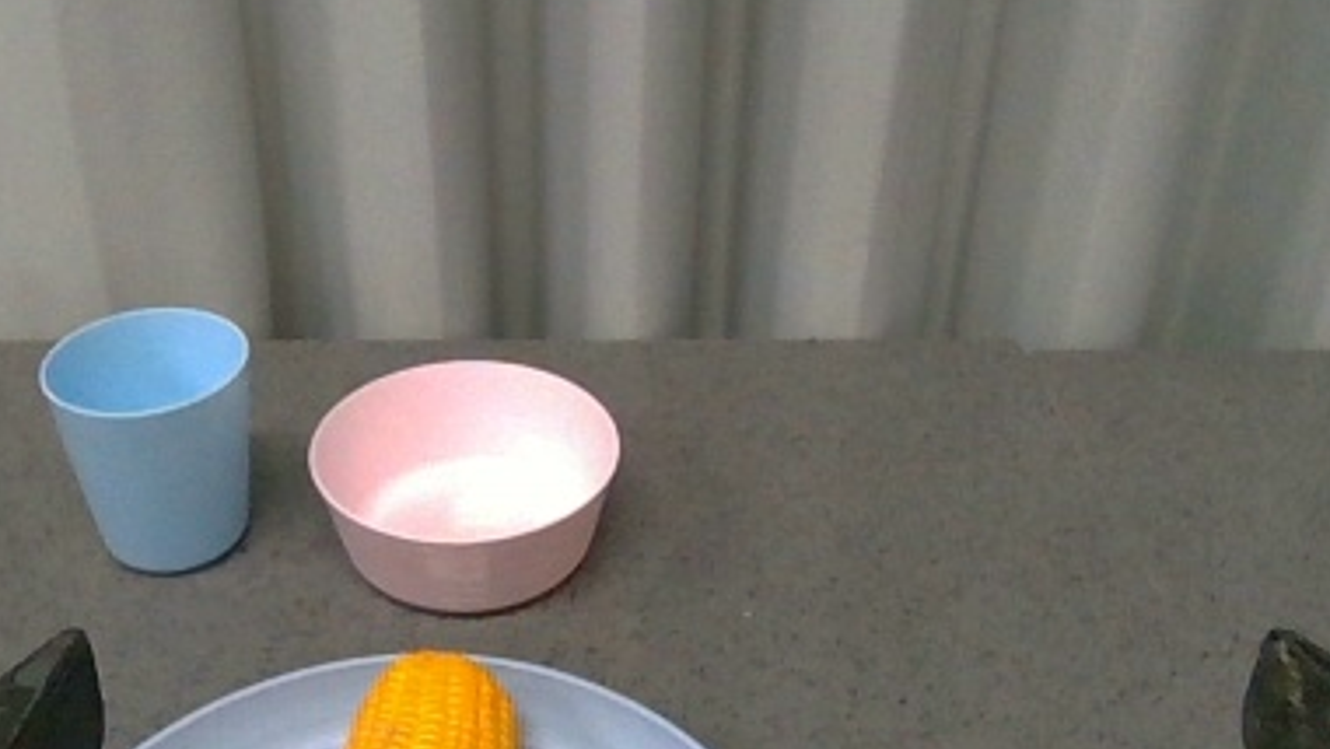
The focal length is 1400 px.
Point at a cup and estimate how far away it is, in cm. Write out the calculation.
Pixel: (138, 477)
Opposite edges: (143, 309), (143, 568)
Size in the image = 568 - 309 = 259 px
Real size ≈ 10.3 cm
Depth = focal length * real size / size in the image = 1400 * 10.3 / 259 = 55.7 cm
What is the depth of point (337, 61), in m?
0.648
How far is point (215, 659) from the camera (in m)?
0.508
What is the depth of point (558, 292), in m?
0.730
